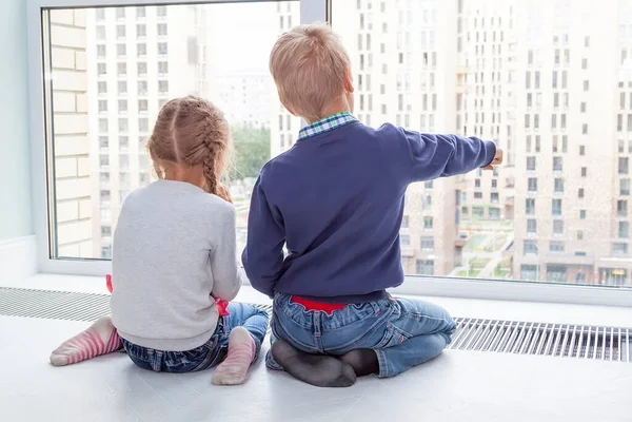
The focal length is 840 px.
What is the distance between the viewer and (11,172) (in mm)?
3154

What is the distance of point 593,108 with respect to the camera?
2607 mm

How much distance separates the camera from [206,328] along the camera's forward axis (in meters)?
2.00

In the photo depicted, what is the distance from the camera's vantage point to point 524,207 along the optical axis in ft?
8.91

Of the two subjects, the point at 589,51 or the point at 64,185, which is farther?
the point at 64,185

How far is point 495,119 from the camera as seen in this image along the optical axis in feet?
8.89

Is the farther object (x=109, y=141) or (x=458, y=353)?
(x=109, y=141)

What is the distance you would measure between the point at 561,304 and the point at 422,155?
960 millimetres

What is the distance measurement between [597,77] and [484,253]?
67 centimetres

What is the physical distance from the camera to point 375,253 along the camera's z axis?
78.1 inches

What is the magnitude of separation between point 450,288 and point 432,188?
342 millimetres

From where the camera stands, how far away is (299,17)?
2902 mm

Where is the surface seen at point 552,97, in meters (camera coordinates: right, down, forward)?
(0.75, -0.36, 2.65)

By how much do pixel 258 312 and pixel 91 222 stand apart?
1239 millimetres

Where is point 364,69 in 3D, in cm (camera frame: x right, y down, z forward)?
(17, -48, 287)

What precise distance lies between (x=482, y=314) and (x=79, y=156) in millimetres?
1685

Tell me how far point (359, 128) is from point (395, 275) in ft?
1.19

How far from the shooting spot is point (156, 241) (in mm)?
1954

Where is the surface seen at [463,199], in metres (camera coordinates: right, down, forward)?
(0.49, -0.04, 2.81)

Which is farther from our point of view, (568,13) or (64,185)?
(64,185)

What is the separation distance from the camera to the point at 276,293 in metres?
2.09

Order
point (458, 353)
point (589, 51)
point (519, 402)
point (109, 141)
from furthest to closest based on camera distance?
point (109, 141) → point (589, 51) → point (458, 353) → point (519, 402)

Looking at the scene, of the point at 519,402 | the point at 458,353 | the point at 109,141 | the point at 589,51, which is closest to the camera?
the point at 519,402
